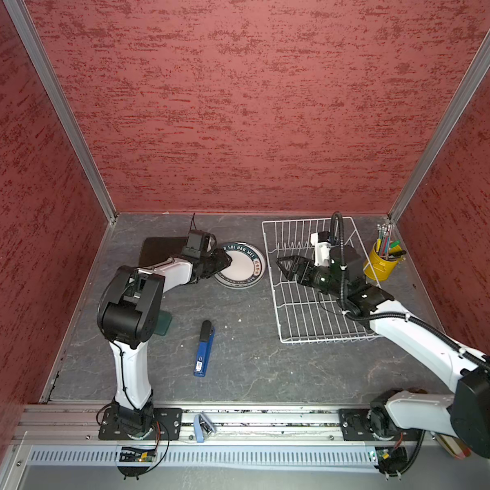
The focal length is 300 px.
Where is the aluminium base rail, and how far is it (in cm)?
(252, 439), 74.0 cm
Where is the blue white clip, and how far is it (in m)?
(203, 426), 0.733 m
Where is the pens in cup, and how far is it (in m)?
(386, 248), 0.993 m
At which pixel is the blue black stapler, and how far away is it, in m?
(208, 330), 0.872 m
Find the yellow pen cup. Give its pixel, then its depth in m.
(380, 269), 0.987 m
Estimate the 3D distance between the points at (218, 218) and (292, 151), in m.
0.406
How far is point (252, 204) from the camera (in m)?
1.249
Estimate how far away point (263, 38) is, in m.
0.778
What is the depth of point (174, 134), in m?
0.995
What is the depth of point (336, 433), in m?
0.743
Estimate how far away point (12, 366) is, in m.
0.726
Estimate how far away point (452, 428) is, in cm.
48.9
